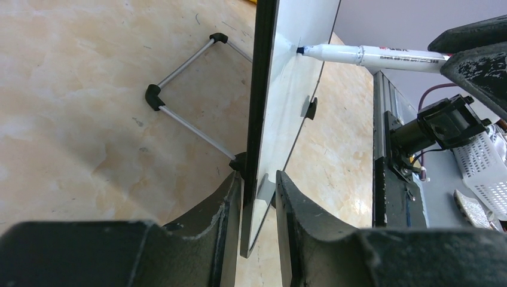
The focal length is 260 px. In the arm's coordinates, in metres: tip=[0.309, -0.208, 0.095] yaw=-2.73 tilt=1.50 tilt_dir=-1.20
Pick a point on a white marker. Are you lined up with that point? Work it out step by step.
White marker: at (366, 56)
Where the gripper would land if lowered straight down: (199, 219)
Offset right in the picture ≈ 0.015 m
Offset up in the picture ≈ 0.037 m
Picture right, in the arm's axes = (cos(yaw), sin(yaw)) = (cos(-2.73), sin(-2.73)) = (-0.916, -0.400)
Picture up, in the arm's axes = (-sin(yaw), cos(yaw)) = (0.400, -0.916)
Move = offset right × picture right + offset up × picture up = 0.015 × (-0.916, -0.400) + 0.037 × (0.400, -0.916) = (0.001, -0.040) m
Target = tip + move = (0.309, -0.208) + (0.001, -0.040) = (0.310, -0.248) m
Distance to move = √(0.001² + (-0.040)²) = 0.040 m
Lined up (within 0.02 m)? 0.040 ≥ 0.02, so no
